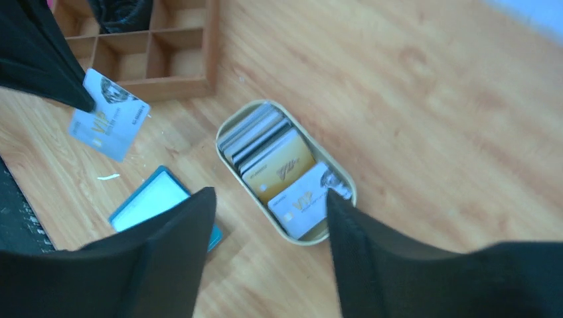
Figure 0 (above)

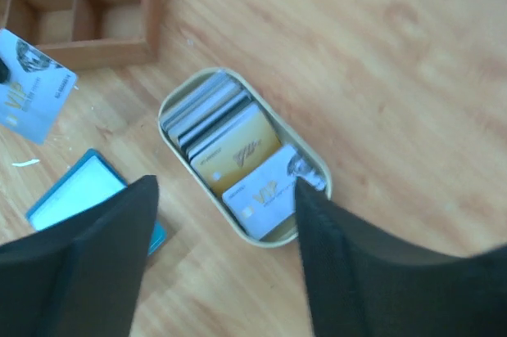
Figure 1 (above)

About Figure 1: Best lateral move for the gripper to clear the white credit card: right.
